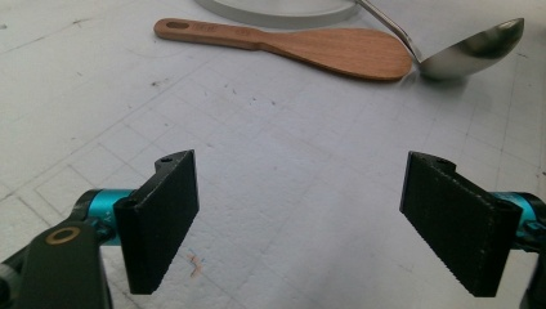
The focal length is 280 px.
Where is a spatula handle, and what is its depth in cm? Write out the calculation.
Pixel: (175, 28)
Edge pixels: (154, 26), (259, 40)
Span in the image = sqrt((259 - 154)^2 + (40 - 26)^2) = 106 px
Physical span ≈ 9.2 cm
Depth = focal length * physical span / span in the image = 280 * 9.2 / 106 = 24.3 cm
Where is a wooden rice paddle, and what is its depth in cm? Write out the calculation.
Pixel: (361, 53)
Edge pixels: (161, 19), (410, 60)
Span in the image = sqrt((410 - 161)^2 + (60 - 19)^2) = 252 px
Physical span ≈ 22.1 cm
Depth = focal length * physical span / span in the image = 280 * 22.1 / 252 = 24.6 cm
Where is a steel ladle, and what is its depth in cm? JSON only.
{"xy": [478, 52], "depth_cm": 19.3}
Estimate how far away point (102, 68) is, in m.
0.212
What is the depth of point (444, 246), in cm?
8.0
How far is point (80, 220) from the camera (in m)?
0.073
